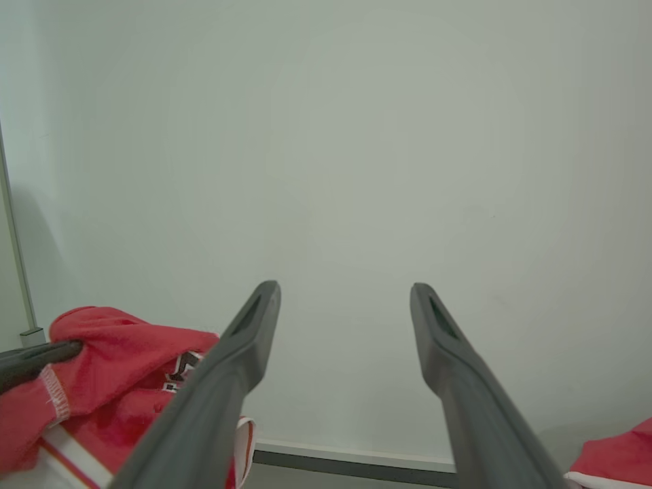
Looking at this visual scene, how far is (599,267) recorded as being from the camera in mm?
539

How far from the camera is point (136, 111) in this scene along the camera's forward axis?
76.8 cm

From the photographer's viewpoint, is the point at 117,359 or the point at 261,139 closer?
the point at 117,359

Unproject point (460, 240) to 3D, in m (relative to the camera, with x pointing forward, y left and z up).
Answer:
(0.603, -0.250, 0.008)

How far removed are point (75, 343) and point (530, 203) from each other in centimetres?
63.9

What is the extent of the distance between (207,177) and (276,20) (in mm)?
332

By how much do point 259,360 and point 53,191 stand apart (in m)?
1.04

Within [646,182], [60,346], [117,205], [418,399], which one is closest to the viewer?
[60,346]

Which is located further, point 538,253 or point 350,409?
point 350,409

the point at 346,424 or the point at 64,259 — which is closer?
the point at 346,424

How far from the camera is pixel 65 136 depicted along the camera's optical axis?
2.744ft

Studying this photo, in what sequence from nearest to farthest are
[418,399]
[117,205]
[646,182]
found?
1. [646,182]
2. [418,399]
3. [117,205]

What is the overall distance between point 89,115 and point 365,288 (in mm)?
741

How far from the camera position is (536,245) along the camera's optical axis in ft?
1.86

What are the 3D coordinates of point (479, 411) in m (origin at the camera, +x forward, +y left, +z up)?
(0.062, -0.031, -0.034)

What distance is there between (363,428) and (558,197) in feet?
2.01

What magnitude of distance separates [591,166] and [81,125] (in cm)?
106.2

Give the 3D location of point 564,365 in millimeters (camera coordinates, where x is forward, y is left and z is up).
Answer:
(574, -449, -227)

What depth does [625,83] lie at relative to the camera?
498 millimetres

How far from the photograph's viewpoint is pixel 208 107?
0.72 m

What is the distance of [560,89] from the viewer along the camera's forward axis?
0.53 m

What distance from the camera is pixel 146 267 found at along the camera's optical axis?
32.35 inches

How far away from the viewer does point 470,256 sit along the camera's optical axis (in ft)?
1.98
